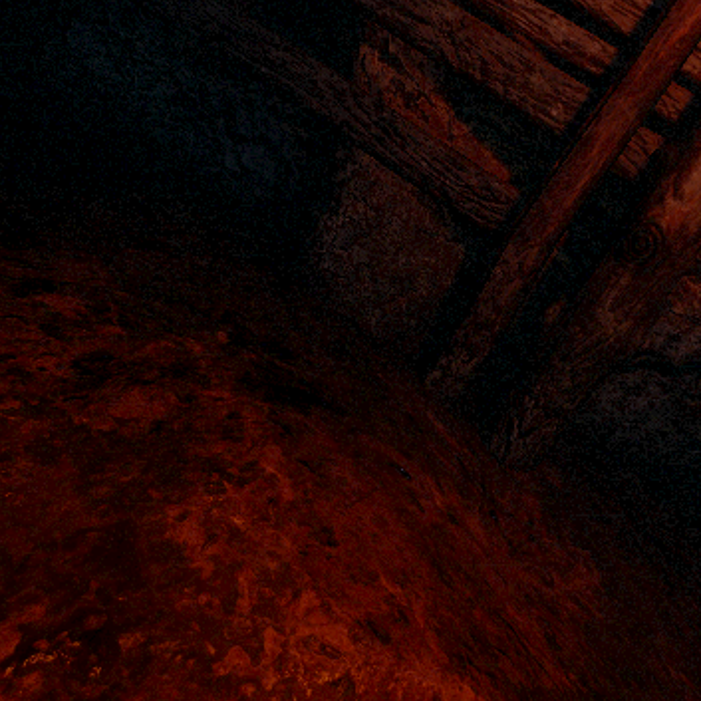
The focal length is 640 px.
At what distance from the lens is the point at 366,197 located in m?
3.07

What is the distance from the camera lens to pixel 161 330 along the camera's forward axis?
7.67ft

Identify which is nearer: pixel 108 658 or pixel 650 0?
pixel 108 658

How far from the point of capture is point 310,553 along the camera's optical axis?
1.74 m

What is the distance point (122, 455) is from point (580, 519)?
2.03m

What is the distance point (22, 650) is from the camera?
1.36 metres

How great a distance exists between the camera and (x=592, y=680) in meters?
2.14

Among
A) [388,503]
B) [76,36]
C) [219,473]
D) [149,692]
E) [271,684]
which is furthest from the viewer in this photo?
[76,36]

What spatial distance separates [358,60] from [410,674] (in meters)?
2.66

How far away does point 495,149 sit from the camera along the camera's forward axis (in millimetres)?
3069

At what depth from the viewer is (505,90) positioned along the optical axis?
2.71 metres

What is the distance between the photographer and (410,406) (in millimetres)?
2775

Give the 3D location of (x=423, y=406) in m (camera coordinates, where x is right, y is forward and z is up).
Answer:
(0.35, 2.85, -0.24)

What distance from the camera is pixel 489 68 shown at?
2705mm

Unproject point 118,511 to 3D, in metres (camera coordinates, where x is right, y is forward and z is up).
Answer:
(-0.54, 1.66, -0.38)

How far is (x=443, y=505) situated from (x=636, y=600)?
1017mm

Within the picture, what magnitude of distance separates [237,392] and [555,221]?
59.0 inches

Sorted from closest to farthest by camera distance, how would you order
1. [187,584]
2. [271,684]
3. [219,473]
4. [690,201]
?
[271,684] < [187,584] < [219,473] < [690,201]

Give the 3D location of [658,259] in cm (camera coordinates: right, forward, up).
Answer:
(124, 239, 37)

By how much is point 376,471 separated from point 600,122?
1.64m

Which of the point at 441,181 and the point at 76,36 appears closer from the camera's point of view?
the point at 441,181

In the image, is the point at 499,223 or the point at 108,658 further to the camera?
the point at 499,223

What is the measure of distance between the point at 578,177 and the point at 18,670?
2.37 metres
